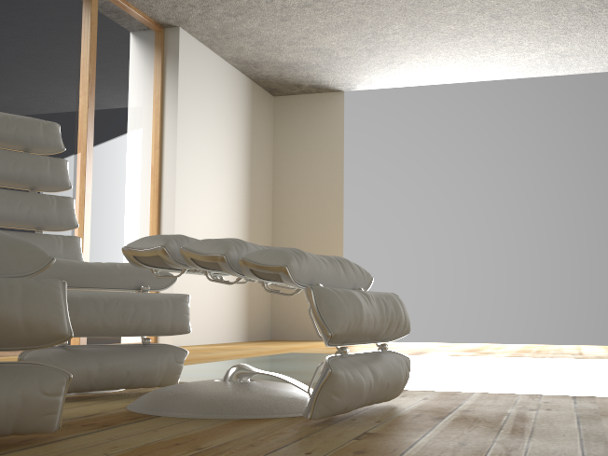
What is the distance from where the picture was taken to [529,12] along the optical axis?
6.01m

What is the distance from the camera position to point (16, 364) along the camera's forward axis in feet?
4.95

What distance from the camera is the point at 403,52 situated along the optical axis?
22.8 feet

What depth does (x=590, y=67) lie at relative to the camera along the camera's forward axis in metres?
7.30

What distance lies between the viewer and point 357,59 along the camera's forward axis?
7151 mm

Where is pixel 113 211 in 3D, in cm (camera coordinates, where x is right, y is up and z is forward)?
(-131, 11, 570)

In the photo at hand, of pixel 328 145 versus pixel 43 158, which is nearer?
pixel 43 158

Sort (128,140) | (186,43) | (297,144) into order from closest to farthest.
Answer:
(128,140) < (186,43) < (297,144)

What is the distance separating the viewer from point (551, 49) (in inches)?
269

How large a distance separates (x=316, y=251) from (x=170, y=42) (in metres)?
2.62

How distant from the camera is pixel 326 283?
202cm

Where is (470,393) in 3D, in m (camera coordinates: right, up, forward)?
(0.52, -0.52, 2.57)

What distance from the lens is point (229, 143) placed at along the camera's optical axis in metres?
7.29

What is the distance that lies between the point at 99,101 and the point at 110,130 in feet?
0.73

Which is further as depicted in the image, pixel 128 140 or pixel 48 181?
pixel 128 140

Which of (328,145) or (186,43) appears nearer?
(186,43)

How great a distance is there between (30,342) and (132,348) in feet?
3.13

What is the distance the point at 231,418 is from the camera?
6.15 ft

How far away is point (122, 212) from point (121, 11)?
1.42 meters

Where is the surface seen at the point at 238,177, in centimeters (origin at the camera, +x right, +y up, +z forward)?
(-59, 45, 745)

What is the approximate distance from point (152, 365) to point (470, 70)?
5.65 metres

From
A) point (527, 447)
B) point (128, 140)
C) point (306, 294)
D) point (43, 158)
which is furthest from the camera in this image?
point (128, 140)

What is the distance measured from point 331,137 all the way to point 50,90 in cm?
360
